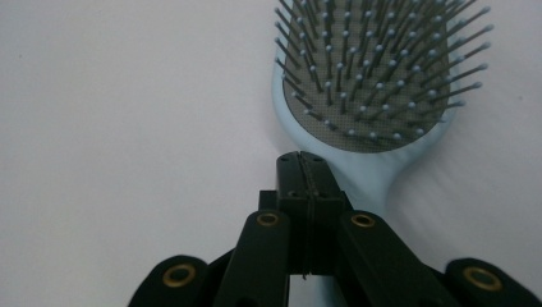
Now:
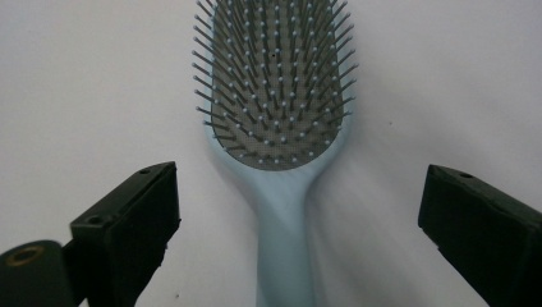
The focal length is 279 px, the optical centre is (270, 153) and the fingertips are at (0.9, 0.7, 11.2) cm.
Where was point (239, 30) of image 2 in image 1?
out of view
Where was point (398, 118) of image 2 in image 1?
[529, 93]
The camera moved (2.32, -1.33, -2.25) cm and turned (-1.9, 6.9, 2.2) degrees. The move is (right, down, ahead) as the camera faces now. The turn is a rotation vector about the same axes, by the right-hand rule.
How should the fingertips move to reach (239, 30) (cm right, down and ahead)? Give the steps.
Same point in image 1: out of view, so can't triangulate
Estimated depth ≈ 12.4 cm
Right of the camera = (x - centre x) * depth / focal length = (239 - 270) * 12.4 / 279 = -1.4 cm
Down from the camera = (y - centre y) * depth / focal length = (30 - 153) * 12.4 / 279 = -5.5 cm
Offset = (right, down, depth) - fingertips = (-1.4, -5.5, 12.4) - (0.9, 0.7, 11.2) = (-2.3, -6.2, 1.2) cm
Between the fingers? no
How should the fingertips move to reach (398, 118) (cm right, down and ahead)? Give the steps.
Same point in image 1: (529, 93)
Lens distortion: small
Without the rotation = (529, 93) rotated by (1.9, -6.9, -2.2) degrees = (472, 81)
Disparity in x = 472 - 398 = 74 px
Pixels from centre = 472 - 270 = 202 px
Depth = (focal length * move right - pixels from centre * move ahead) / disparity = (279 * 2.32 - 202 * (-2.25)) / 74 = (647.28 - (-454.5)) / 74 = 1101.78 / 74 = 14.9 cm
Right of the camera = (x - centre x) * depth / focal length = (398 - 270) * 14.9 / 279 = 6.8 cm
Down from the camera = (y - centre y) * depth / focal length = (118 - 153) * 14.9 / 279 = -1.9 cm
Offset = (right, down, depth) - fingertips = (6.8, -1.9, 14.9) - (0.9, 0.7, 11.2) = (5.9, -2.6, 3.7) cm
Between the fingers? no
